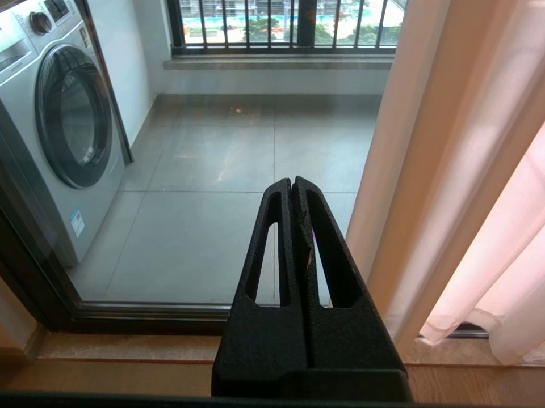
Query: At what distance from the camera does the spot at pixel [421, 211] appear, in centimetres? Just the number.
Result: 52.9
Query: At what distance from the camera does the spot at pixel [428, 352] appear, in centimetres? Just the number.
Result: 108.2
Query: At what distance from the camera does the spot at pixel [453, 366] appear, in centimetres? Just the number.
Result: 105.3
Query: At what distance from the camera does the spot at pixel [476, 177] appear, in centimetres? Just the number.
Result: 49.8
Query: At what distance from the camera does the spot at pixel [487, 147] appear, in centimetres? Just the number.
Result: 46.7
Query: At what distance from the camera does the spot at pixel [542, 255] appear, in centimetres? Just the number.
Result: 86.1
Query: What is the depth value of the spot at pixel [116, 257], in centimetres? Just the number.
Result: 129.0
Query: Calculate the distance from the spot at pixel [453, 366] to the spot at pixel [476, 177]. I need it in centimetres. Just the number.
Result: 79.0
